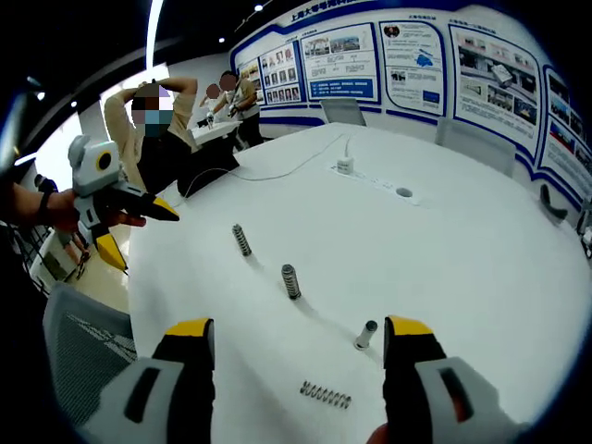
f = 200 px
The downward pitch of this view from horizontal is 38°.
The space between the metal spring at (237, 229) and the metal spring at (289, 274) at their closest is 10.3 cm.
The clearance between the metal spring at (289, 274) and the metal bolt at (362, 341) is 8.8 cm.
